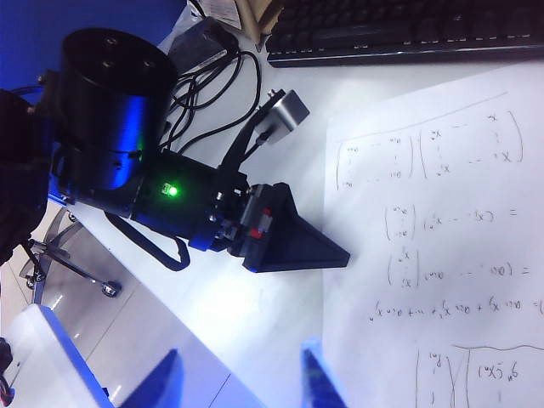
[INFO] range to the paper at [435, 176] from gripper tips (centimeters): 26.7
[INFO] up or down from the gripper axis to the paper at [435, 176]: down
